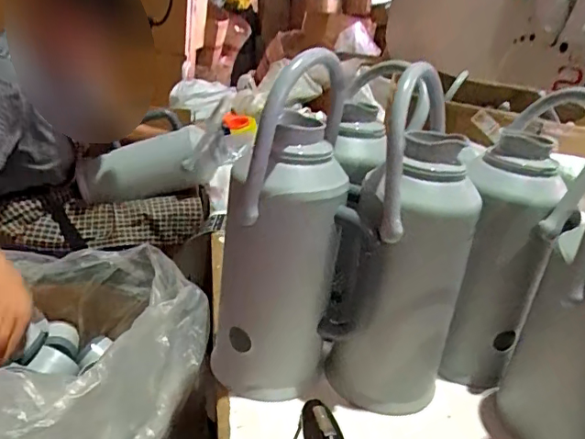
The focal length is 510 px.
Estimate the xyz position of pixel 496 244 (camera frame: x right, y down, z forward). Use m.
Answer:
(0.286, 0.035, 0.722)

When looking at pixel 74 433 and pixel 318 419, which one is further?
pixel 74 433

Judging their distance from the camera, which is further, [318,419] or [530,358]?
[530,358]

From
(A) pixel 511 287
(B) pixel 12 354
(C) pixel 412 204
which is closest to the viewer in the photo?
(C) pixel 412 204

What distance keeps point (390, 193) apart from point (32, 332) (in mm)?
777

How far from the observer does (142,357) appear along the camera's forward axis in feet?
2.641

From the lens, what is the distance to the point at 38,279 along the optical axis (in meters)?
1.181

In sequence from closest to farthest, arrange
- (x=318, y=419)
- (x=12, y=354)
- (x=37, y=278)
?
(x=318, y=419) → (x=12, y=354) → (x=37, y=278)

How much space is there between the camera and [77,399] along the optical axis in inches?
27.08

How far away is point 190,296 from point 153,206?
37.1 cm

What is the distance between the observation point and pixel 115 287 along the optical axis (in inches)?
46.76

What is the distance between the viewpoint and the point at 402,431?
27.87 inches

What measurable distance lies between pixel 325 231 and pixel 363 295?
3.81 inches

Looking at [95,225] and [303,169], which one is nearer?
[303,169]

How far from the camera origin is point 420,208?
24.03 inches

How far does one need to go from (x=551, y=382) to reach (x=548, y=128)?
0.597 metres

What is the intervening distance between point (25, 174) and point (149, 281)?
366 millimetres

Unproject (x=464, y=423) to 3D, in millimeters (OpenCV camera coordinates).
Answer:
(245, 291, 733)

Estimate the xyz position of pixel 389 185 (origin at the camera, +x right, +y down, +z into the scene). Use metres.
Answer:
(0.116, -0.040, 0.617)

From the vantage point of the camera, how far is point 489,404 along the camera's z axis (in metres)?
0.780

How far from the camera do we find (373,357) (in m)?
0.684

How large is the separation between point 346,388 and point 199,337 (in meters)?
0.374

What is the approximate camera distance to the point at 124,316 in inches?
47.09
